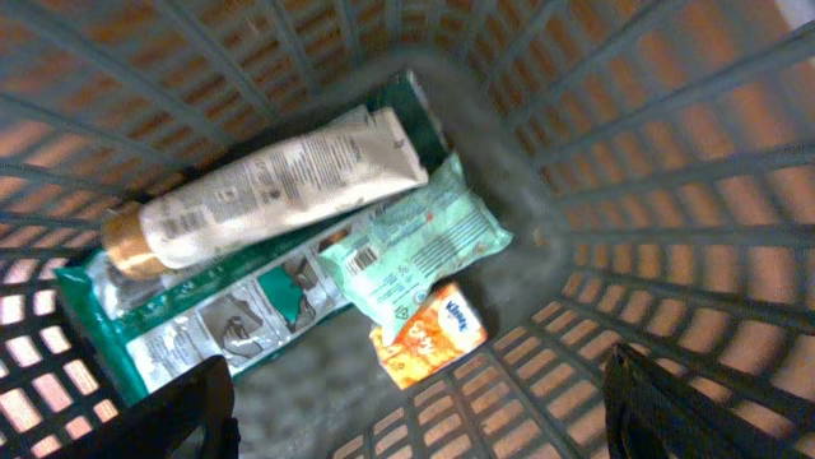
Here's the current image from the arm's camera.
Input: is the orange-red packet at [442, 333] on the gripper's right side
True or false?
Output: true
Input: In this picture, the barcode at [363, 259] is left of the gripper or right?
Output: left
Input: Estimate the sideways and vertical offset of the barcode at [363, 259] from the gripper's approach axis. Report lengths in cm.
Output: left: 3.1 cm, down: 7.2 cm
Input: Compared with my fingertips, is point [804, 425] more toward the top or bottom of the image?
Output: bottom
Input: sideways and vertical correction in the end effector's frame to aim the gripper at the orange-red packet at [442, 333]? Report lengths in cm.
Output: right: 2.5 cm, down: 13.1 cm
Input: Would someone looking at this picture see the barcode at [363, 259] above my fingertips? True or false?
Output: true
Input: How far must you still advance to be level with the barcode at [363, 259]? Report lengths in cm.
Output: 17.8 cm
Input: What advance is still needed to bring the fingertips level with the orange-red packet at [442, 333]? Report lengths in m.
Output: 0.171 m
